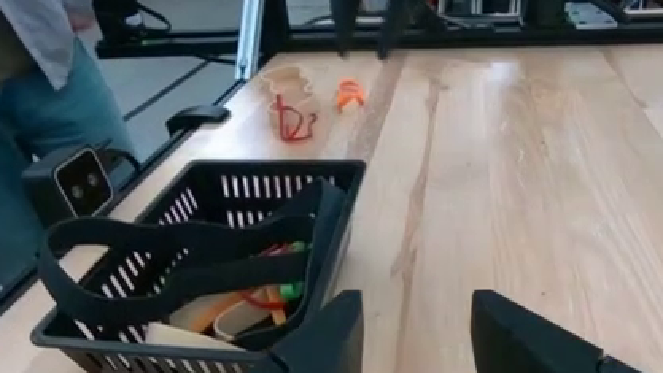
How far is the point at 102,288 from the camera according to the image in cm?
23.9

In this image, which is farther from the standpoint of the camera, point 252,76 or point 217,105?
point 252,76

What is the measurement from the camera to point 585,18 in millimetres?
639

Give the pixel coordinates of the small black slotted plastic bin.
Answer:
(196,273)

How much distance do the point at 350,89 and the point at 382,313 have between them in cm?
34.1

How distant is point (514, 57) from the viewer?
610 mm

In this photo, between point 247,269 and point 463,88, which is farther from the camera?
point 463,88

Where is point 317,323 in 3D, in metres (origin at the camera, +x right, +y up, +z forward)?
(-0.002, -0.023, 0.086)

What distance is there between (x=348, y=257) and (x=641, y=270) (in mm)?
167

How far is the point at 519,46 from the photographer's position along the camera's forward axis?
0.644 m

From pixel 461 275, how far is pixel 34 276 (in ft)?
0.869

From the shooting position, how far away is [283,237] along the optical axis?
0.273 meters

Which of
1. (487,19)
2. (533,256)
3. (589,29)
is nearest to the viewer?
(533,256)

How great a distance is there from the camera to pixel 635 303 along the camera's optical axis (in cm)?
25.3

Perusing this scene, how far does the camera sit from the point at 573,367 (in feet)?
0.218

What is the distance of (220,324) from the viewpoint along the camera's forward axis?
9.88 inches

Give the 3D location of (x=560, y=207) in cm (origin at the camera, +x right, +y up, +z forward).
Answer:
(15.3, -1.4, 33.5)

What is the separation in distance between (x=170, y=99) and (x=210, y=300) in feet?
9.010
